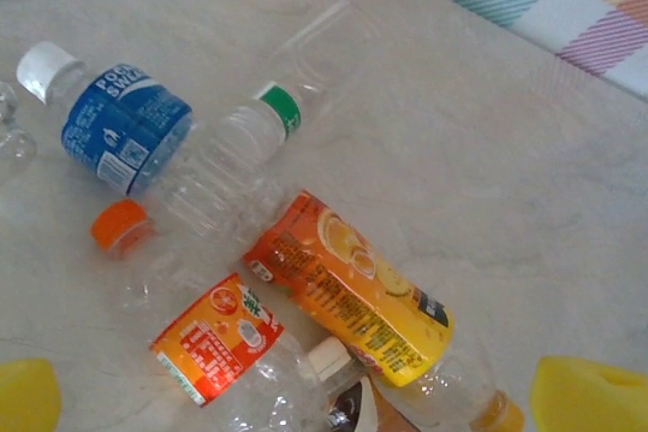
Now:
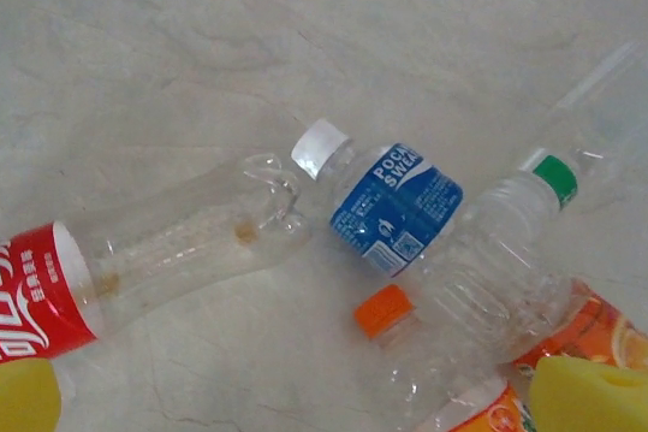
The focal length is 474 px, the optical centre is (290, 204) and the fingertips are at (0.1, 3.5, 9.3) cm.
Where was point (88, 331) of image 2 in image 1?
out of view
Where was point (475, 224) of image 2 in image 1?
[203, 136]
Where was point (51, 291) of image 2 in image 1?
out of view
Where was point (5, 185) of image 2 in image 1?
out of view
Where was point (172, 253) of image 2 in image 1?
out of view
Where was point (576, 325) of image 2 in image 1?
[289, 216]
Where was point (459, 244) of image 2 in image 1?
[185, 152]
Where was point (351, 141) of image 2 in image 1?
[81, 64]
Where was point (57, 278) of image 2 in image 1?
out of view
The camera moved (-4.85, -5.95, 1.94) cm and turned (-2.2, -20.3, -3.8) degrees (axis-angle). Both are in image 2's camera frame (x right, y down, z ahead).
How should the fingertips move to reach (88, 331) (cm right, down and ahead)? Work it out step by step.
Match in image 1: out of view, so can't triangulate
Depth by eye ≈ 21.2 cm
Right of the camera = (x − centre x) × depth / focal length = (88 − 290) × 21.2 / 474 = -9.0 cm
Down from the camera = (y − centre y) × depth / focal length = (331 − 204) × 21.2 / 474 = 5.7 cm
From the fingertips = (right, down, depth) − fingertips = (-9.0, 5.7, 21.2) − (0.1, 3.5, 9.3) = (-9.1, 2.2, 11.9) cm
Would closing now pinch that exact spot? no
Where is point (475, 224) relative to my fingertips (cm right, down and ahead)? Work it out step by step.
Match in image 1: (203, 136)
Lens distortion: small
Without the rotation = (203, 136) rotated by (2.2, 20.3, 3.8) degrees = (378, 117)
Disparity in y = 117 − 224 = -107 px
Pixels from centre = 117 − 204 = -87 px
Depth = (focal length × move down − pixels from centre × move ahead) / disparity = (474 × (-5.95) − (-87) × 1.94) / (-107) = (-2820.3 − (-168.78)) / (-107) = -2651.52 / (-107) = 24.8 cm
Right of the camera = (x − centre x) × depth / focal length = (475 − 290) × 24.8 / 474 = 9.7 cm
Down from the camera = (y − centre y) × depth / focal length = (224 − 204) × 24.8 / 474 = 1.0 cm
From the fingertips = (right, down, depth) − fingertips = (9.7, 1.0, 24.8) − (0.1, 3.5, 9.3) = (9.6, -2.5, 15.5) cm
Would closing now pinch that exact spot? no
